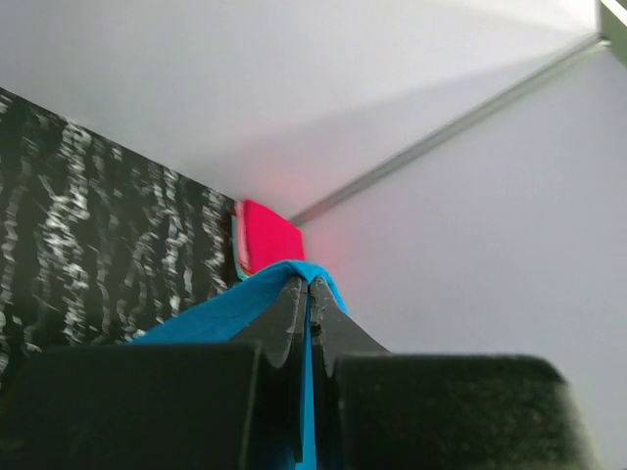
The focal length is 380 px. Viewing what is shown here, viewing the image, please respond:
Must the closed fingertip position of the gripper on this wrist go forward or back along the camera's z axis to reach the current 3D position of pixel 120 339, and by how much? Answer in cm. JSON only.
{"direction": "forward", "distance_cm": 47.1}

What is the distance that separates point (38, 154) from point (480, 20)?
2.780ft

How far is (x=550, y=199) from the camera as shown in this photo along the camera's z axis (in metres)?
0.83

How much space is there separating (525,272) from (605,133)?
34.3 centimetres

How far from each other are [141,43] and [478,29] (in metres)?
0.63

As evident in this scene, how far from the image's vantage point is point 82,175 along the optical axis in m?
0.70

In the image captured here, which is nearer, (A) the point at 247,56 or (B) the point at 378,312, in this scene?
(A) the point at 247,56

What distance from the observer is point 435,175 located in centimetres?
100.3

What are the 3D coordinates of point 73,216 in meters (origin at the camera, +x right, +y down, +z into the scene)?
(-0.414, -0.037, 0.649)

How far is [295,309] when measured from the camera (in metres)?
0.11

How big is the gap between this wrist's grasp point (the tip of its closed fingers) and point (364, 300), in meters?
0.89

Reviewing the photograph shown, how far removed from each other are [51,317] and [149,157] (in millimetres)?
433

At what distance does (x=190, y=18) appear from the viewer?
24.15 inches

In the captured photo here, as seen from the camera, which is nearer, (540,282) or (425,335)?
(540,282)

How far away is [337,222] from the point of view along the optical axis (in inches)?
44.73

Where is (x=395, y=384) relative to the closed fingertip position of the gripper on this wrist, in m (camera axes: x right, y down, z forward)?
(0.009, -0.007, -0.116)

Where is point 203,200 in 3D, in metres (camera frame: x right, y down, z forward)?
(-0.279, -0.096, 0.955)

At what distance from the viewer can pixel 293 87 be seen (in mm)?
779

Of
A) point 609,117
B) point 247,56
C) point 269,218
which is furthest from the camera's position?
point 269,218

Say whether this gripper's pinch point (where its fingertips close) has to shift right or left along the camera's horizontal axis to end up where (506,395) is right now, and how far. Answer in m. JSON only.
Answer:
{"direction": "right", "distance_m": 0.018}

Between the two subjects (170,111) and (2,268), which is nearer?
(2,268)

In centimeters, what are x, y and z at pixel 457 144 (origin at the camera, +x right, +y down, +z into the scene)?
(37.1, -24.6, 99.4)

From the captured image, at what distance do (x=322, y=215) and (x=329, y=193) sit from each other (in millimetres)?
74

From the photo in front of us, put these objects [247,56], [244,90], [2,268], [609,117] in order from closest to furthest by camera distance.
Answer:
[2,268] → [247,56] → [244,90] → [609,117]

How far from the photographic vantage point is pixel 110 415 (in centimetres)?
3.1

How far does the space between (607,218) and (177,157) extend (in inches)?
36.70

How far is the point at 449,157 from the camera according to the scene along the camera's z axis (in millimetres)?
996
